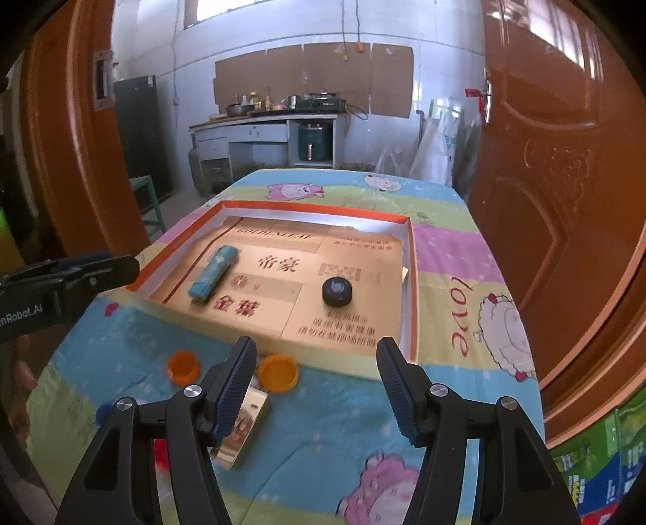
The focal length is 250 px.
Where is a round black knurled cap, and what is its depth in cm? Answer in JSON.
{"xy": [337, 288], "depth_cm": 23.7}
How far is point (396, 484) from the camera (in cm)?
11.5
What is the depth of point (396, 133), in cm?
170.3
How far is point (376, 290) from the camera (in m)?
0.250
